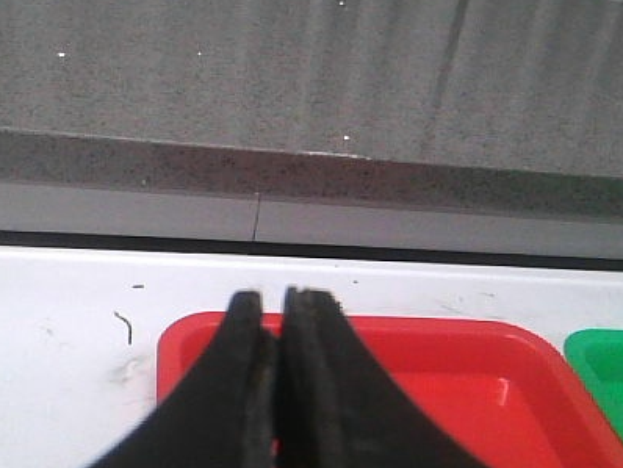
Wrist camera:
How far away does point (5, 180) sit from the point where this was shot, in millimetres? 546 mm
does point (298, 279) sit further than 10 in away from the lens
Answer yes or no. yes
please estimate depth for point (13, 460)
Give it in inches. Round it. 16 in
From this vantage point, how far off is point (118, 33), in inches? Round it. 29 in
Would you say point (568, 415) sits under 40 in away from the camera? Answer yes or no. yes
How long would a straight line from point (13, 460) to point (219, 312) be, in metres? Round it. 0.15 m
